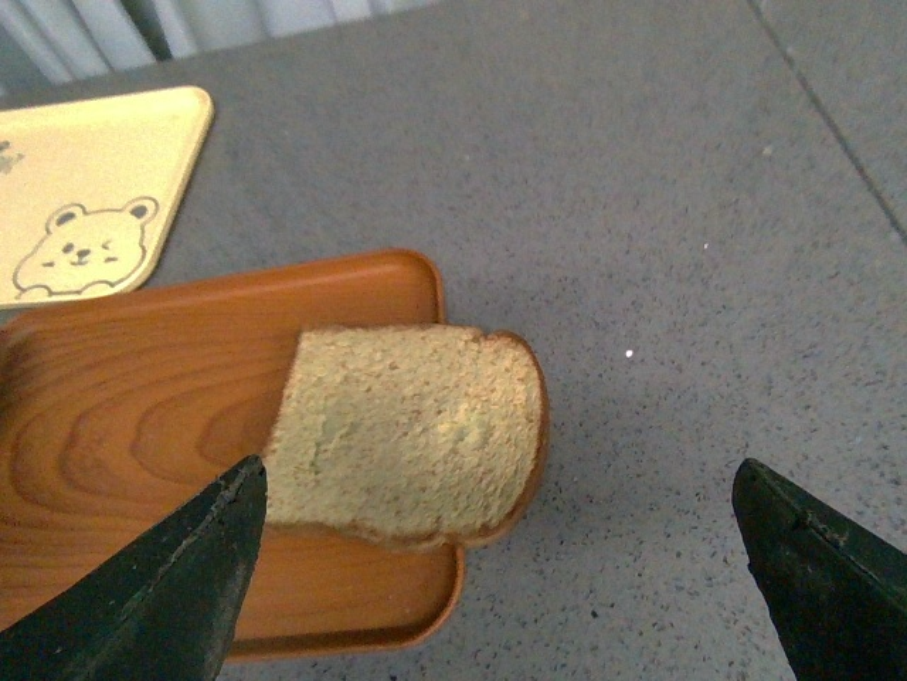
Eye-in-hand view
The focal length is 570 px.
Question: Between the bread and the wooden tray at [139, 393], which sits closer to the tool tip? Use a full sentence.
Answer: Of the bread and the wooden tray at [139, 393], the one closer to the gripper's fingertips is the bread.

